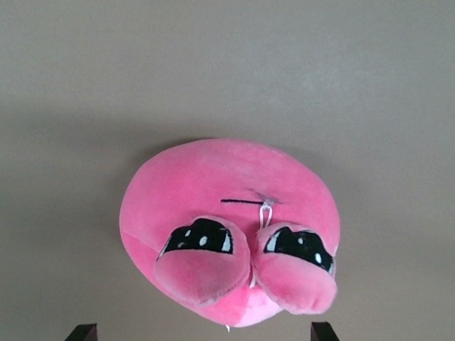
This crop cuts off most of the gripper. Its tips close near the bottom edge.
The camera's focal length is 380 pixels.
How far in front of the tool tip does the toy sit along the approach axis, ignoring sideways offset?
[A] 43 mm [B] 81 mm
B
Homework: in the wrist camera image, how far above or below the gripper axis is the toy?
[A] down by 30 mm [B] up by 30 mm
B
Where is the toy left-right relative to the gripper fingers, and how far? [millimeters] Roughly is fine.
right by 12 mm
